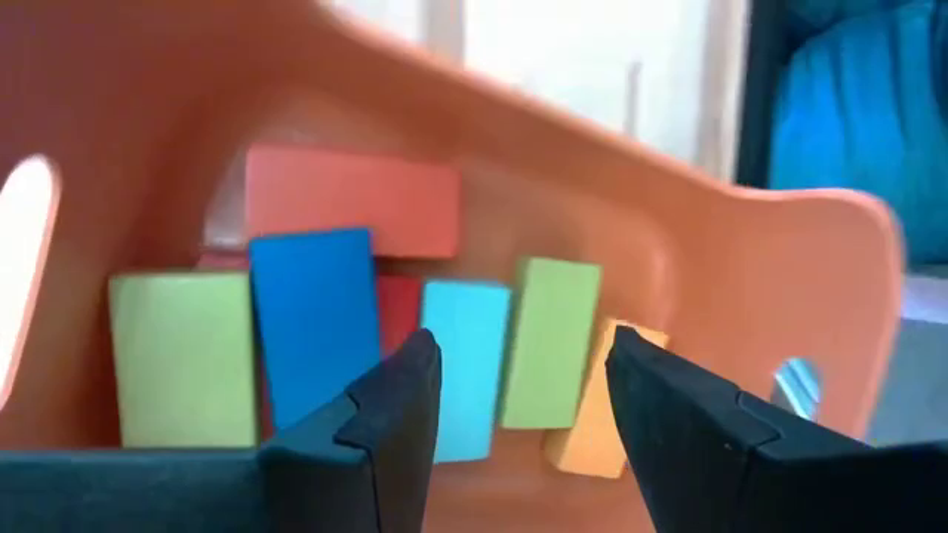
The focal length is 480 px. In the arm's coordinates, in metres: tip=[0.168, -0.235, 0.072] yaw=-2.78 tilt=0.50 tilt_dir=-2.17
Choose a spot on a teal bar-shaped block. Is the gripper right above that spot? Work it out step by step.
Teal bar-shaped block: pixel (465, 305)
Where the gripper would land: (460, 326)
Error right in the image ≈ 0.002 m
Error up in the image ≈ 0.006 m
Image right, in the arm's axes = (cos(yaw), sin(yaw)) = (cos(-2.78), sin(-2.78)) = (-0.935, -0.354)
Image up, in the arm's axes = (-sin(yaw), cos(yaw)) = (0.354, -0.935)
Move = error right × image right + error up × image up = 0.002 × (-0.935, -0.354) + 0.006 × (0.354, -0.935) = (0.000, -0.006) m
Target = tip + move = (0.168, -0.235) + (0.000, -0.006) = (0.168, -0.241) m
Distance to move = √(0.000² + (-0.006)²) = 0.006 m
Lined up (within 0.02 m)? 0.006 < 0.02, so yes
